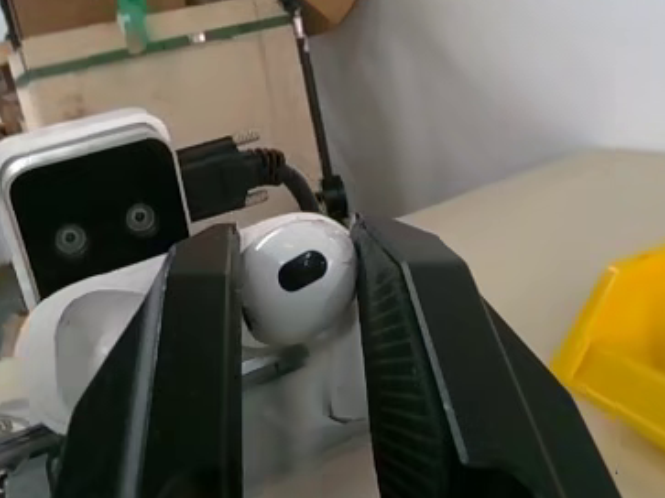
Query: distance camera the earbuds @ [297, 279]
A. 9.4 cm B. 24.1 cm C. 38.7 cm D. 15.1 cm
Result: A
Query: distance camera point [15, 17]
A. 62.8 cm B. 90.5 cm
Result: B
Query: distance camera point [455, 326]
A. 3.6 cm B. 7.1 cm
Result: B
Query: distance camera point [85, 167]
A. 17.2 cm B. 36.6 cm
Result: A
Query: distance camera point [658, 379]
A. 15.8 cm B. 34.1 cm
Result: B
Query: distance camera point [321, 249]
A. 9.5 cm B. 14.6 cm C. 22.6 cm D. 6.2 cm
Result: A
